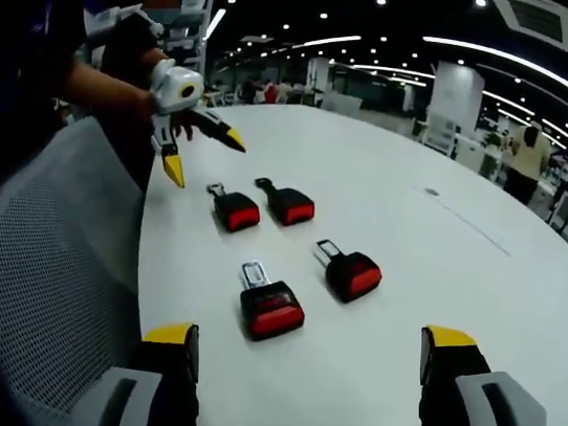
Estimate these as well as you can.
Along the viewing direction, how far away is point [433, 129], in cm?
273.7 centimetres
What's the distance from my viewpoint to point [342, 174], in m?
0.512 metres
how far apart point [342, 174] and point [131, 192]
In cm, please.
46.0 centimetres
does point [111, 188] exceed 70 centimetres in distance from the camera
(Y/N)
N
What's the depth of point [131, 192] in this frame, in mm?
349 millimetres
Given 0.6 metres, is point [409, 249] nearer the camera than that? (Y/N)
Y
